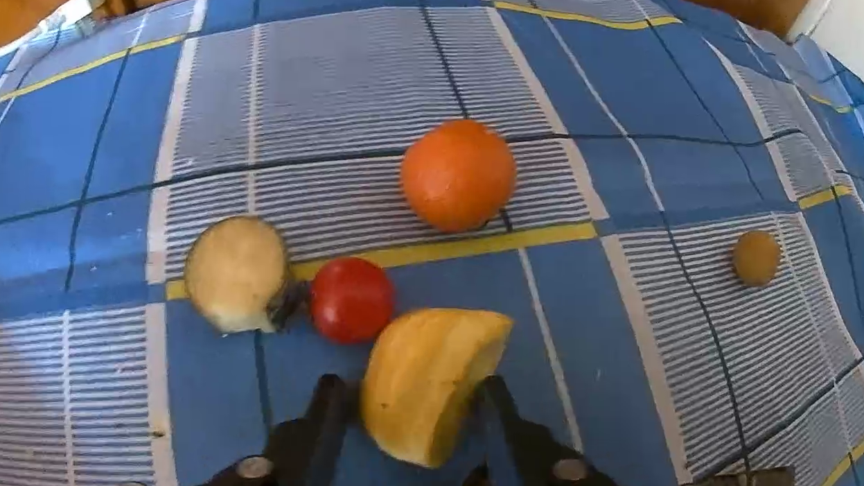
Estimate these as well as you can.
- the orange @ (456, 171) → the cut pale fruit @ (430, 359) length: 5.7 cm.
